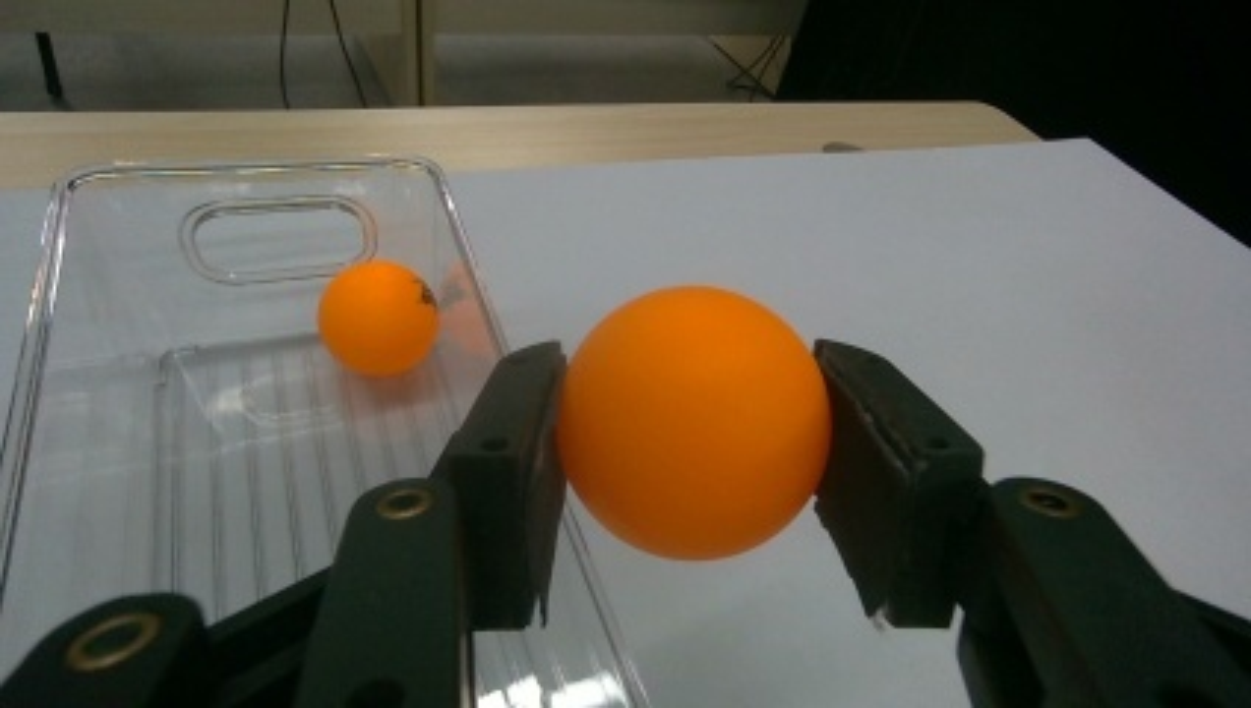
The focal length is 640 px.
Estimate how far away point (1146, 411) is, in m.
0.32
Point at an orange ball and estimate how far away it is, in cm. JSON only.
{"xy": [691, 423], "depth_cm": 7.2}
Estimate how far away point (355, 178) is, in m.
0.21
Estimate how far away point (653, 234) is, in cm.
33.3
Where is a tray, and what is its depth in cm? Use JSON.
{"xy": [202, 441], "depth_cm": 20.7}
